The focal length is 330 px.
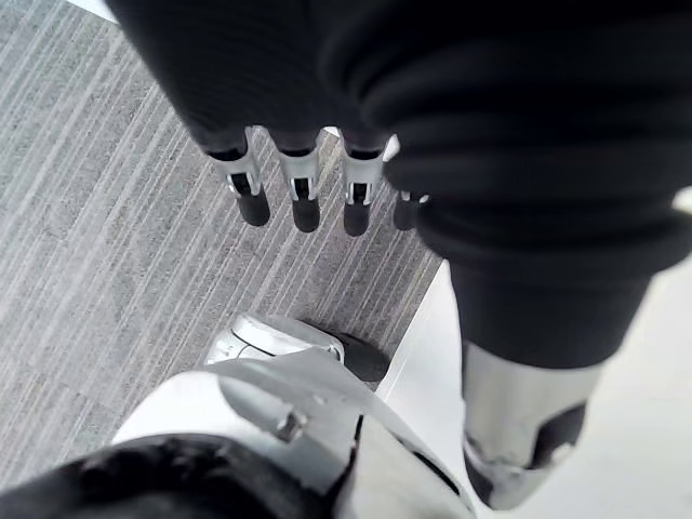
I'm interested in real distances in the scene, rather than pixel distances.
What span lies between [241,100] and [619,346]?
10.0cm

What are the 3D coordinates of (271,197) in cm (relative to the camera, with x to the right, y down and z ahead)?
(-15.6, -13.3, 59.8)

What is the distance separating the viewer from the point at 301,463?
8.4 centimetres

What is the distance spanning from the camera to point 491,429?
0.284ft

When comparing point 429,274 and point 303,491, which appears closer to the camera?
point 303,491

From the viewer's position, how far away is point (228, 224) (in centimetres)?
59.4

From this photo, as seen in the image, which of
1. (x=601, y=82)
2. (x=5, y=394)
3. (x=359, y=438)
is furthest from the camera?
(x=5, y=394)

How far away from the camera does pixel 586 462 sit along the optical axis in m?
0.20

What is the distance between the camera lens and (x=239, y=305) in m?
0.59

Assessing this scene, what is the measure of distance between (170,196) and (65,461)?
49.9 centimetres

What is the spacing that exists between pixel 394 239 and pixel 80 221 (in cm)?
56.8

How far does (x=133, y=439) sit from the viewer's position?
7.5 centimetres

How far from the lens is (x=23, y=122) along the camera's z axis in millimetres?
597

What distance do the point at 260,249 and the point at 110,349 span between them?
12.41 inches

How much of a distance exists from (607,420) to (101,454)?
0.24 meters

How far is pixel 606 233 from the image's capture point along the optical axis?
54 mm

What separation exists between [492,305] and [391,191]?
0.56m

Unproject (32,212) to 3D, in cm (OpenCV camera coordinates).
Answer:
(-58.7, -10.4, 58.8)

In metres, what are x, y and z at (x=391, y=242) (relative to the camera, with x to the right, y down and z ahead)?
(0.064, -0.050, 0.600)

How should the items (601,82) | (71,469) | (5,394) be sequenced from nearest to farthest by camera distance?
(601,82) → (71,469) → (5,394)

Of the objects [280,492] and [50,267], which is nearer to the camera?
[280,492]

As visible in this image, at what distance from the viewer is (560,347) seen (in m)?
0.07
